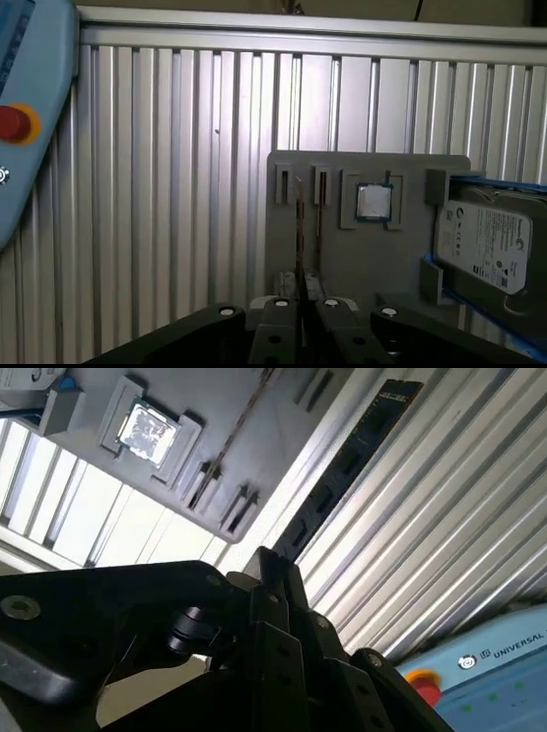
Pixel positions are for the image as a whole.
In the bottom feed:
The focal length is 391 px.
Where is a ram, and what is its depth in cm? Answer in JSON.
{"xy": [342, 463], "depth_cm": 14.3}
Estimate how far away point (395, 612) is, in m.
0.382
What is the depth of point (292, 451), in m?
0.301
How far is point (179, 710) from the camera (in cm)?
7.4
